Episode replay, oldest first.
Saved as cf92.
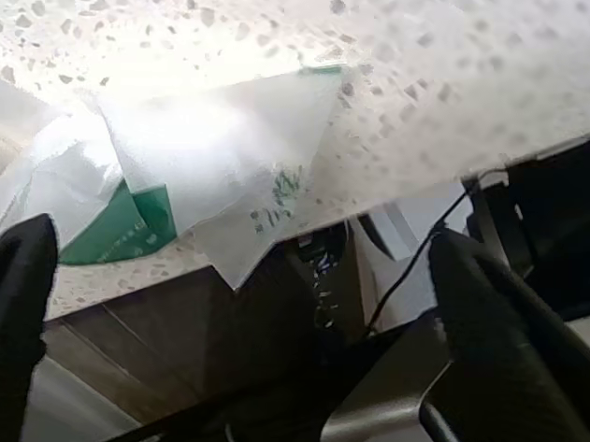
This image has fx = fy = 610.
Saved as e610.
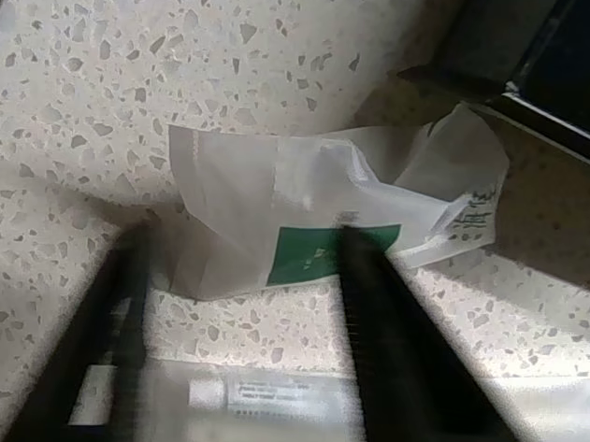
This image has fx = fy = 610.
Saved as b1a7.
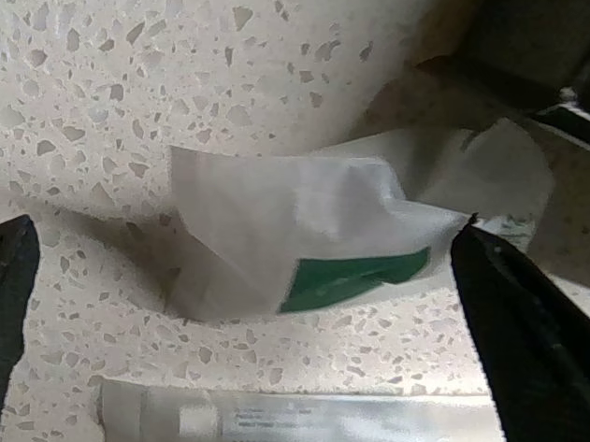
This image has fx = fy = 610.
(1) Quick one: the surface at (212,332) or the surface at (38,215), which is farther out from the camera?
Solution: The surface at (212,332).
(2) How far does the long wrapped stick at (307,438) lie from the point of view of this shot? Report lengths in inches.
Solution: About 6.5 in.
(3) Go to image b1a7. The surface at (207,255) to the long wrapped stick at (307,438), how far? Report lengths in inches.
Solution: About 2.3 in.
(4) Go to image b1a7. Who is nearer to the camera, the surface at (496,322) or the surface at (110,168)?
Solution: The surface at (496,322).
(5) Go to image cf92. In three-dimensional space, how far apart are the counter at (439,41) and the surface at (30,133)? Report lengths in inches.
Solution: About 4.0 in.
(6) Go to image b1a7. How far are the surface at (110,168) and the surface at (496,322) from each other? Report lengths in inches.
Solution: About 3.4 in.
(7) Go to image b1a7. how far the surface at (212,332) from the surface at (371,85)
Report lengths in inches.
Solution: About 2.9 in.
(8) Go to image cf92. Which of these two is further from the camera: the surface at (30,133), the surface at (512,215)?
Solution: The surface at (512,215).
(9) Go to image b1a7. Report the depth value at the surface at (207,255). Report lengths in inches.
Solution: About 5.8 in.
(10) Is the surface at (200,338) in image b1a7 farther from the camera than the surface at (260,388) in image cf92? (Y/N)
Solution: N.
